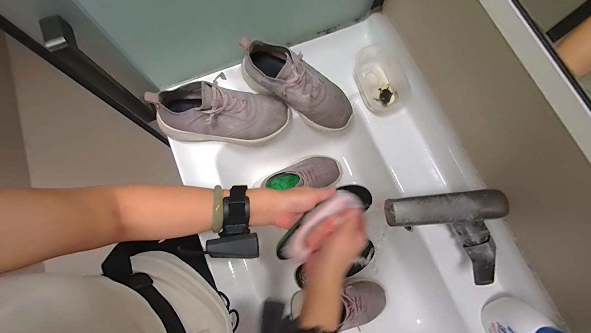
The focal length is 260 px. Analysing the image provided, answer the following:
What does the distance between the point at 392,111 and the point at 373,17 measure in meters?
0.201

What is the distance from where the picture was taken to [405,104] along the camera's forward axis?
0.518 meters

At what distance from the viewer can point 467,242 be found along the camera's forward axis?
40.8 cm

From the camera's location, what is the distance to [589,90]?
47.6 cm

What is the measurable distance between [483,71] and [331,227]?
1.356 ft

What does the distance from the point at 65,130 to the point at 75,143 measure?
0.181 feet

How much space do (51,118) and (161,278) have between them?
608 mm

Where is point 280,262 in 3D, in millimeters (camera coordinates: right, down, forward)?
(-30, 195, 529)

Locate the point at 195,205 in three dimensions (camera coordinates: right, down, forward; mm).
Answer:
(-132, 51, 343)

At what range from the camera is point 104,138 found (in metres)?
0.805

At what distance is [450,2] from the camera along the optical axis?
463mm

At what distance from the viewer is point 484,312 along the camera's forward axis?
439mm

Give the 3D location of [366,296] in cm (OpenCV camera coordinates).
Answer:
(14.3, 26.3, 52.9)

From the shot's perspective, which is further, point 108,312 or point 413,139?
point 413,139

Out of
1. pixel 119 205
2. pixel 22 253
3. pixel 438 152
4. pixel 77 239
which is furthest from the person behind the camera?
pixel 438 152

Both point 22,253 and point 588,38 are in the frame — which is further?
point 588,38

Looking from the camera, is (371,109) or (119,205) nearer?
(119,205)

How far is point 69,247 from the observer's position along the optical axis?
0.259m

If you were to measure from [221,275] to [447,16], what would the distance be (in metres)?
0.609

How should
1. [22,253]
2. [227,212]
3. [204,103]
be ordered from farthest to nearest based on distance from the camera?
[204,103] → [227,212] → [22,253]

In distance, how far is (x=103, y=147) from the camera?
2.691 feet

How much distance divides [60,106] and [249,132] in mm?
557

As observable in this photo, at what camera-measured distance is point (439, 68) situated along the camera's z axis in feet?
1.706
